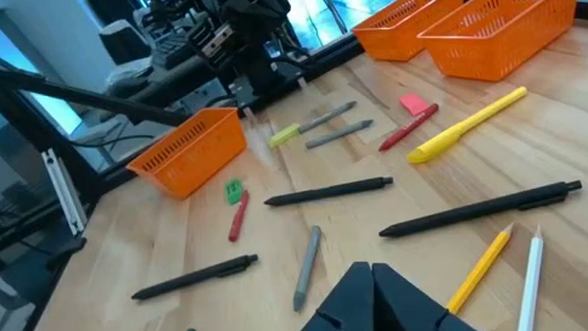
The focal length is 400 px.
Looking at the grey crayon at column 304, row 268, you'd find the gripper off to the right in this shot.
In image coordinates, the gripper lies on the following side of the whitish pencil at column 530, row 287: left.
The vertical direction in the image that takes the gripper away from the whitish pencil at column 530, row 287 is up.
